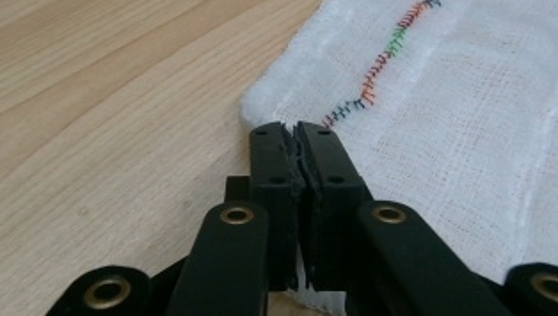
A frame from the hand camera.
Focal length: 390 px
Operator: Find the cloth. Give the pixel, then the depth in mm.
Robot: (489,114), 134 mm
